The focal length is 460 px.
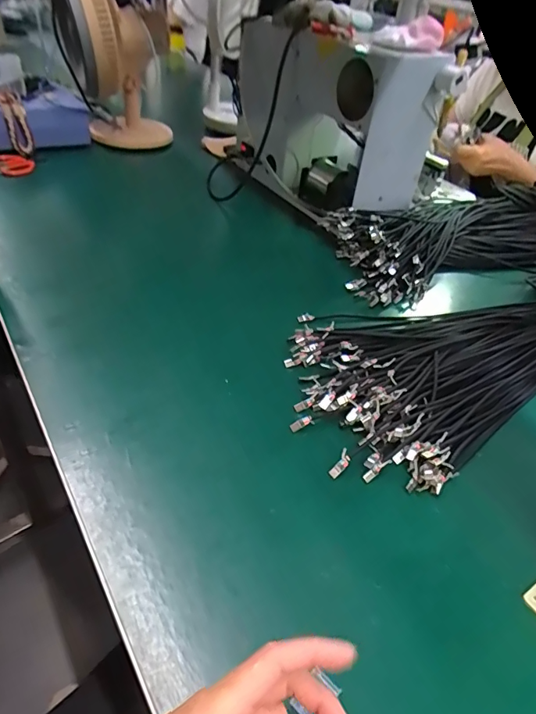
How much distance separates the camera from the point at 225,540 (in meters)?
0.381

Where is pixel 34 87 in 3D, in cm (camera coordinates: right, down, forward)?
(-50.4, -58.1, 99.4)

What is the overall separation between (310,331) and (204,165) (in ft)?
2.424

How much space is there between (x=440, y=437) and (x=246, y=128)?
75.7 centimetres

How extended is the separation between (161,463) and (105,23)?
90.8cm

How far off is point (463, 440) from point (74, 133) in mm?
996

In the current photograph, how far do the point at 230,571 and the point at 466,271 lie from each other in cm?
64.2

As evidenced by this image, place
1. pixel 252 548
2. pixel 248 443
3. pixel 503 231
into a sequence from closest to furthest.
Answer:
pixel 252 548 → pixel 248 443 → pixel 503 231

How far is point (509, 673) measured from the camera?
329mm

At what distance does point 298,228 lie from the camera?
2.978 ft

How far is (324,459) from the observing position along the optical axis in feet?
1.469

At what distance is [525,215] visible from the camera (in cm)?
86.1

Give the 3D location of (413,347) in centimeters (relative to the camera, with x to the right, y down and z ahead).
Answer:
(18.2, -1.2, 57.5)

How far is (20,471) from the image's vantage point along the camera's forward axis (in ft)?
2.973

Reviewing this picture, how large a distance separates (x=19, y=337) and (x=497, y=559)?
0.547m

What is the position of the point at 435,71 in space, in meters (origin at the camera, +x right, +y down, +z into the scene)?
(0.250, -0.426, 0.686)

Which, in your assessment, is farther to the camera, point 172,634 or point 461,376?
point 461,376

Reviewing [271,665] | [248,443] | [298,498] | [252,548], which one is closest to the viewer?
[271,665]

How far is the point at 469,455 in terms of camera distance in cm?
47.0

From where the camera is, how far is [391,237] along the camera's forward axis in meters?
0.734

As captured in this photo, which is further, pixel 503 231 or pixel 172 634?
pixel 503 231

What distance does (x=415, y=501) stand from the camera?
42.7cm

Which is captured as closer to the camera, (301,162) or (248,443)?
(248,443)
